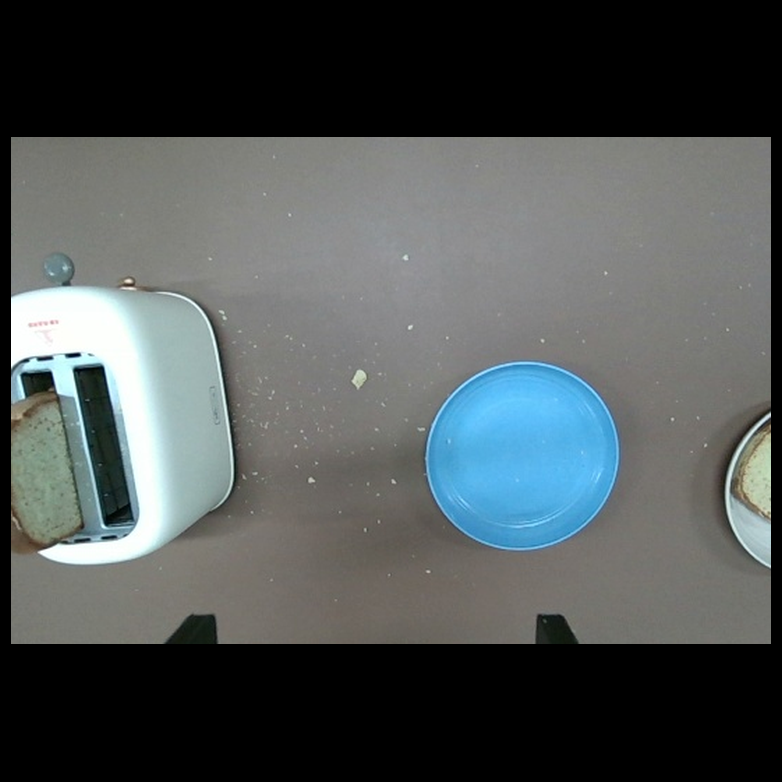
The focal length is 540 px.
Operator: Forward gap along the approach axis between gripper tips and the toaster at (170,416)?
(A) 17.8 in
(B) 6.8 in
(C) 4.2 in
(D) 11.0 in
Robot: (D) 11.0 in
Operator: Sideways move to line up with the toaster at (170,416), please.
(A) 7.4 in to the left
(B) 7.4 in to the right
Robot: (A) 7.4 in to the left
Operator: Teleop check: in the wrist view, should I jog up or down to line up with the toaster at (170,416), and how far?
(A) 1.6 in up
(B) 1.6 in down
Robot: (A) 1.6 in up
